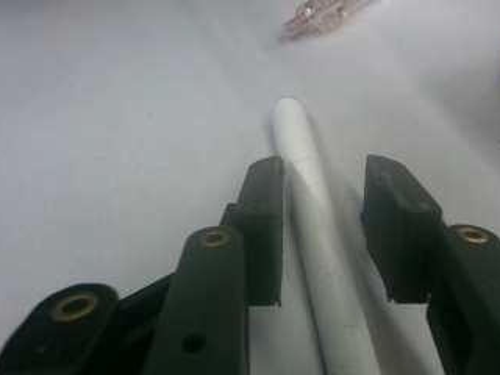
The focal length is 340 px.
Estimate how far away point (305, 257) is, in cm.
9.9
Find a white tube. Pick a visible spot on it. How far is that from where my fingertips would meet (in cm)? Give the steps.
Where the fingertips would meet: pixel (326, 207), depth ≈ 11.2 cm
White tube: pixel (349, 355), depth ≈ 8.4 cm
Forward = object depth - fingertip depth = 8.4 - 11.2 = -2.8 cm
Right of the fingertips ≈ 0.4 cm
Down from the fingertips ≈ 3.5 cm
Distance = √(forward² + right² + down²) = √((-2.8)² + 0.4² + 3.5²) = 4.5 cm
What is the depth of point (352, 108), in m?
0.130
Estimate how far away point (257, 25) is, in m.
0.152
